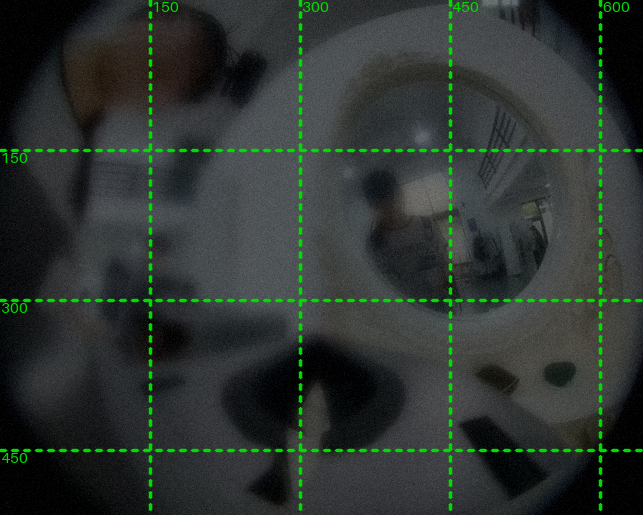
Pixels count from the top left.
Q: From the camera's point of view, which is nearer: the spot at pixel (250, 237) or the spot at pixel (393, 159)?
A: Looks like the spot at pixel (393, 159).
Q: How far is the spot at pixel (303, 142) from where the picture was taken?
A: It's about 0.461 meters away.
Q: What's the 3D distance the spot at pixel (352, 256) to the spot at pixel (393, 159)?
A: I get 0.241 meters.
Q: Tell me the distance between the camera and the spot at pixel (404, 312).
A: Roughly 0.237 meters from the viewpoint.
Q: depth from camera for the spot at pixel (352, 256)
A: Depth: 0.303 meters.
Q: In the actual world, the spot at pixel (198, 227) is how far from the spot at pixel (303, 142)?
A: Around 0.758 meters.
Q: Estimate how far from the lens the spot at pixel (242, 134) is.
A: That's 1.035 meters.
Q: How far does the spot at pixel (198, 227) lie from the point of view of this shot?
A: That's 0.744 meters.
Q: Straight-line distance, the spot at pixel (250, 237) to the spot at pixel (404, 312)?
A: About 0.697 meters, straight-line.
